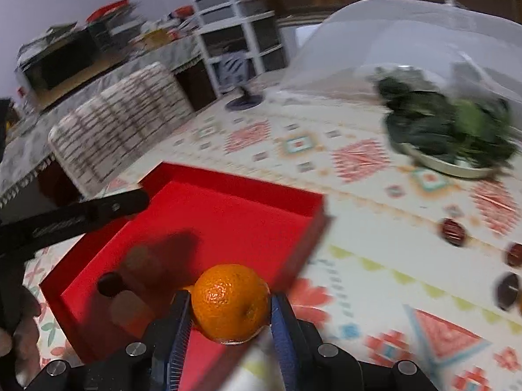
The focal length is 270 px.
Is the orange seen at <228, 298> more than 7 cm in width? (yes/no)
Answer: no
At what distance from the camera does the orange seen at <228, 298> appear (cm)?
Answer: 10.7 cm
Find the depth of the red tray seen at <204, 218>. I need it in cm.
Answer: 29.8 cm
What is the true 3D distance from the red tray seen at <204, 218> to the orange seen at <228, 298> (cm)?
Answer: 19.7 cm
